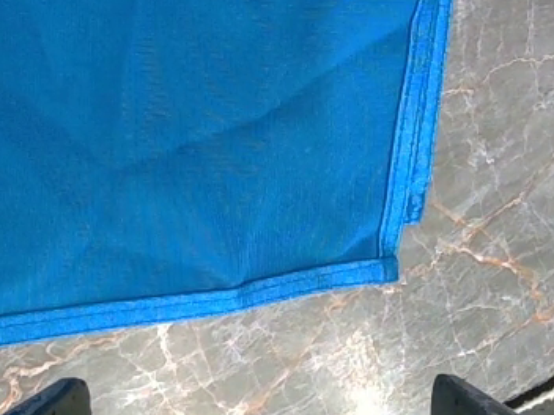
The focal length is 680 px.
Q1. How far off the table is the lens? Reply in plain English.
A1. The lens's height over the table is 18.7 cm.

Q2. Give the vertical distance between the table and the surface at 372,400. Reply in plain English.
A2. Measured up from the table, the surface at 372,400 is at 0.0 cm.

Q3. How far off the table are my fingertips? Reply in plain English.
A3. The tool tip's height over the table is 7.6 cm.

